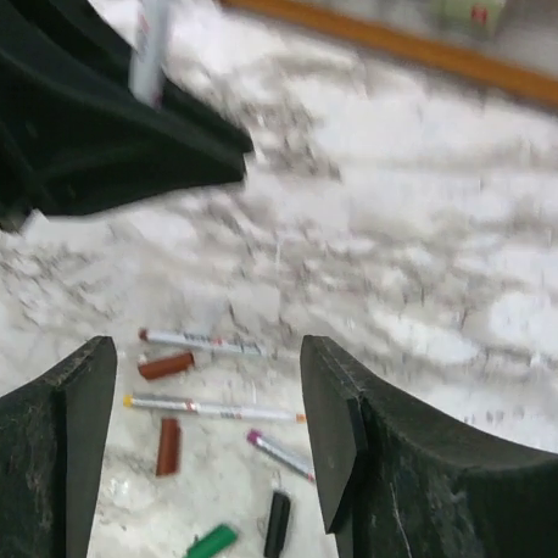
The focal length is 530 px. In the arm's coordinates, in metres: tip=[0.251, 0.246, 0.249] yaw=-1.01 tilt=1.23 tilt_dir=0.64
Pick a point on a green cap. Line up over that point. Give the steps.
Green cap: pixel (221, 536)
Going straight down, the gripper lands at: (296, 420)
Offset right in the picture ~ -0.054 m
Offset up in the picture ~ -0.075 m
Picture right, in the arm's axes = (cos(yaw), sin(yaw)) = (cos(-1.01), sin(-1.01)) = (0.532, -0.847)
Picture up, in the arm's axes = (-sin(yaw), cos(yaw)) = (0.847, 0.532)
Move = offset right * picture right + offset up * picture up = -0.054 * (0.532, -0.847) + (-0.075) * (0.847, 0.532) = (-0.092, 0.006) m
New position = tip + move = (0.251, 0.246) + (-0.092, 0.006) = (0.159, 0.252) m
Distance to move = sqrt((-0.092)**2 + 0.006**2) = 0.092 m
Already lined up (within 0.02 m)? 0.092 >= 0.02, so no
